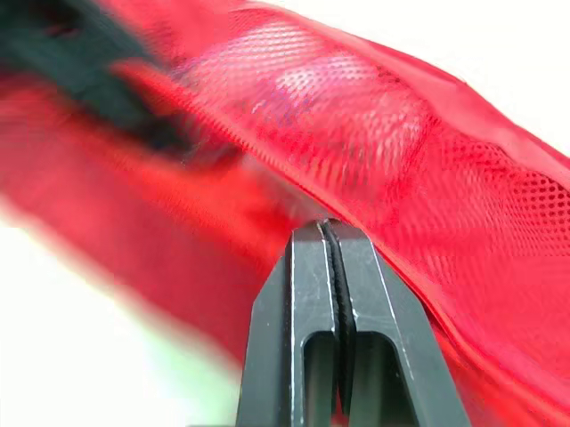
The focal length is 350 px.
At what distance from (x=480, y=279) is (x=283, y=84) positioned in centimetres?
10.0

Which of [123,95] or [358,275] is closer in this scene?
[358,275]

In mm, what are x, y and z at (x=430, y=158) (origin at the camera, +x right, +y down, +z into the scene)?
(57, -21, 134)

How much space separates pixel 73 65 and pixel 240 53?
2.39 inches

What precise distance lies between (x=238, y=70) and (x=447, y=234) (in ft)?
0.318

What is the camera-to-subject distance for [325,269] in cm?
6.8

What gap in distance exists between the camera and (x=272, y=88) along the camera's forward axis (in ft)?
0.438

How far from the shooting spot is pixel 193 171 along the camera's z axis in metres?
0.112

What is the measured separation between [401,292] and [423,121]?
98 mm

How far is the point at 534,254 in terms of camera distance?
12.4 centimetres

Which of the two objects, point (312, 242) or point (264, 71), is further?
point (264, 71)

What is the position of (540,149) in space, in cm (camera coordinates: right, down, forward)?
(11.2, -2.8, 15.1)

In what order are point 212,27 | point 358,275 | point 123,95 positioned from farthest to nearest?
point 212,27, point 123,95, point 358,275

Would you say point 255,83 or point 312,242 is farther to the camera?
point 255,83

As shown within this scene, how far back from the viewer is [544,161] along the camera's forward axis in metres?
0.146

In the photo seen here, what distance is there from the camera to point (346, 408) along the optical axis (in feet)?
0.210

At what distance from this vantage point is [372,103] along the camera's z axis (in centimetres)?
13.7

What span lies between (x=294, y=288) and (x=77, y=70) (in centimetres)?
9.4

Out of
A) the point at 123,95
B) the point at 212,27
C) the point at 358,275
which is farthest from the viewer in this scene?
the point at 212,27

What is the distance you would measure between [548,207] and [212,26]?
0.156 metres

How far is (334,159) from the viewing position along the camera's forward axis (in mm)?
121

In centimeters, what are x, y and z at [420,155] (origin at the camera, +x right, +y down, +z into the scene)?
(5.2, -2.2, 13.3)

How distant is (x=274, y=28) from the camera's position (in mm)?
152
